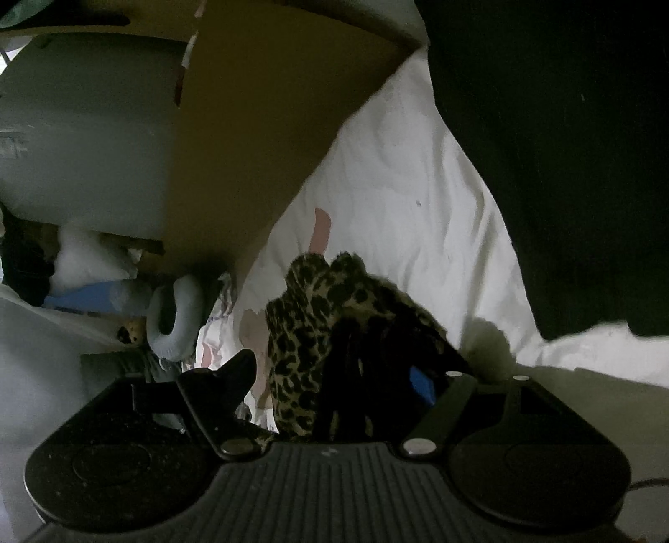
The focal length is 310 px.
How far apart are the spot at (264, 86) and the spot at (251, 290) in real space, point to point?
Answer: 379 mm.
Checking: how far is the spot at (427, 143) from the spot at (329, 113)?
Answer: 168 mm.
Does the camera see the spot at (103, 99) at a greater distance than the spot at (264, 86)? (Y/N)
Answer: Y.
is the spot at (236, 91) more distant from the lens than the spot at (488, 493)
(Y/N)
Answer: Y.
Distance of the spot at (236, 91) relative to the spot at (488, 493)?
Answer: 370 mm.
